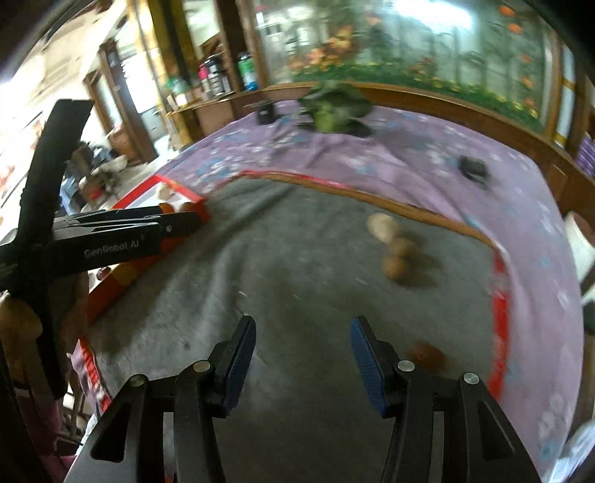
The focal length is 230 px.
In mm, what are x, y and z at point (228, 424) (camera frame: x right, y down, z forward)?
(-53, 118, 134)

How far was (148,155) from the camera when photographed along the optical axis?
2.851 metres

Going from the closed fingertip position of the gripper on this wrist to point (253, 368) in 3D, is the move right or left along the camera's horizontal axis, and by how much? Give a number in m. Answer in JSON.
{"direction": "left", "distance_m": 0.037}

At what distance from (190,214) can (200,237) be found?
98 millimetres

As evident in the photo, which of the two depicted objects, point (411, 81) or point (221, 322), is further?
point (411, 81)

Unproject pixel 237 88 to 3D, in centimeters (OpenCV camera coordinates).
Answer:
(-46.1, -129.2, 126.9)

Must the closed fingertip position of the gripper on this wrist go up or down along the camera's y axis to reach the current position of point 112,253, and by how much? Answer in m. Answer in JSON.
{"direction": "up", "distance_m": 0.042}

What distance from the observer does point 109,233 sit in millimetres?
86

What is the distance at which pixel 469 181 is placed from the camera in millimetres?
270

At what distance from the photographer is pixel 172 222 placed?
14.6 centimetres

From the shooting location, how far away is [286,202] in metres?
0.273

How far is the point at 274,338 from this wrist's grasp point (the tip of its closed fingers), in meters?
0.054

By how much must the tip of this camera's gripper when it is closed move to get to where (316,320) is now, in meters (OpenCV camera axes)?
(0.012, 0.008, 0.050)

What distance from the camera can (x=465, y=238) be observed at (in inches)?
7.60

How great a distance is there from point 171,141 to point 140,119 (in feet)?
5.549

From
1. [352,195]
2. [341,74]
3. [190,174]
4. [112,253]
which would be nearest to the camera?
[112,253]

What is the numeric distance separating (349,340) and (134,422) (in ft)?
0.493

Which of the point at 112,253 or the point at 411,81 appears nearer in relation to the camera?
the point at 112,253

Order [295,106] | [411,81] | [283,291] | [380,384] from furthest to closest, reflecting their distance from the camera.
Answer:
1. [411,81]
2. [295,106]
3. [283,291]
4. [380,384]

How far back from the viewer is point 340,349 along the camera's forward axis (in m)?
0.161

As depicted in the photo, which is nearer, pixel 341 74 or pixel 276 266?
pixel 276 266

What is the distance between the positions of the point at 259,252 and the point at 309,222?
0.209ft

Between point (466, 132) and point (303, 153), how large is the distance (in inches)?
17.14

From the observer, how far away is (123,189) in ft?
8.068

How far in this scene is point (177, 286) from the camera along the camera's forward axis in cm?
21.6

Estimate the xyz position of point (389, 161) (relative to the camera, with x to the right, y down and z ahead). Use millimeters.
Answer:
(131, -151, 295)

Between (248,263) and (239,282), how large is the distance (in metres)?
0.024
